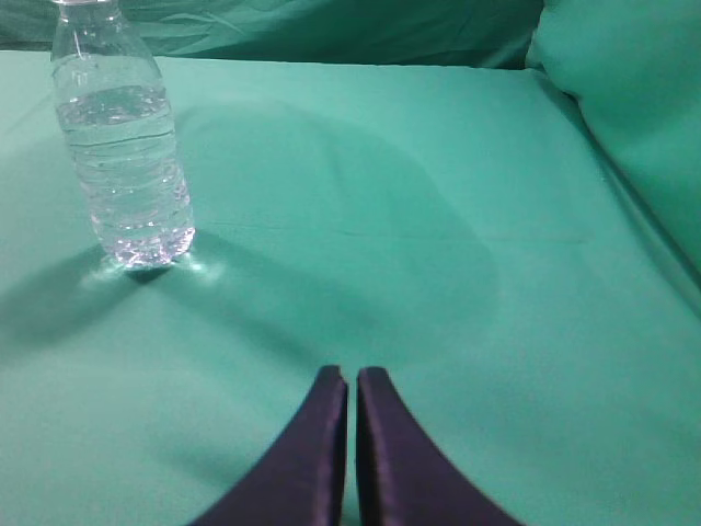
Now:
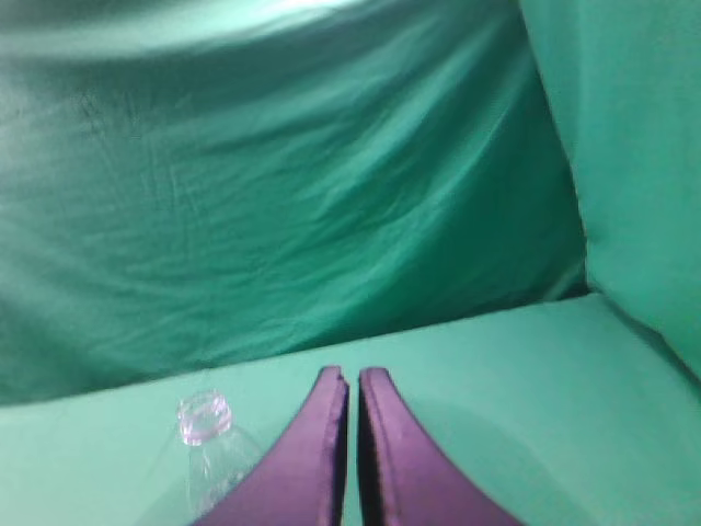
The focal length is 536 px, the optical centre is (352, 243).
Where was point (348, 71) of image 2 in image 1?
out of view
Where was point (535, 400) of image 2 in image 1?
[446, 128]
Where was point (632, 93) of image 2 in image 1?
out of view
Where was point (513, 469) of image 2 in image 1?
[408, 172]
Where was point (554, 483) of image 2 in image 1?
[445, 187]
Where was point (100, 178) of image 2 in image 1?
out of view
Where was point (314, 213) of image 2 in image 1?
out of view
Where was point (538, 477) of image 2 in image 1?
[431, 180]
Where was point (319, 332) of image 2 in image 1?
[236, 42]
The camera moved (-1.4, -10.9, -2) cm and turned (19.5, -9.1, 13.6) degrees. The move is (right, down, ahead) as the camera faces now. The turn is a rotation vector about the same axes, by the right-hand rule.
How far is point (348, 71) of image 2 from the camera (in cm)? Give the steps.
Same point in image 1: out of view, so can't triangulate
Estimated depth ≈ 63.4 cm
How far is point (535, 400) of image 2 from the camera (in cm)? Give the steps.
Same point in image 1: (446, 128)
Lens distortion: small
Without the rotation = (446, 128) rotated by (-19.5, 9.1, -13.6) degrees = (525, 281)
Disparity in y = 281 - 400 = -119 px
Pixels from centre = 281 - 243 = 38 px
Depth = (focal length · move down - pixels from centre · move ahead) / disparity = (536 · (-10.9) - 38 · (-2)) / (-119) = (-5842.4 - (-76)) / (-119) = -5766.4 / (-119) = 48.5 cm
